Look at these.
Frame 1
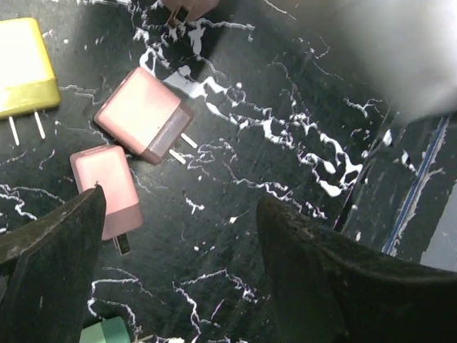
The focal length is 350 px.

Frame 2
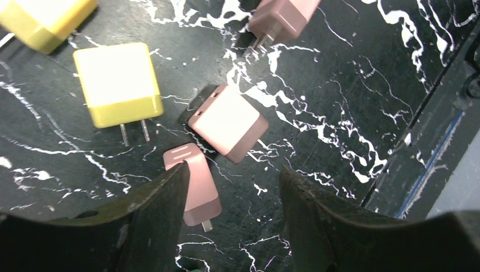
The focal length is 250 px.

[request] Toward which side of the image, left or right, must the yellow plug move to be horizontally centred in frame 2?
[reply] right
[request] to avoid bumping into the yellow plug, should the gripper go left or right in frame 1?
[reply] right
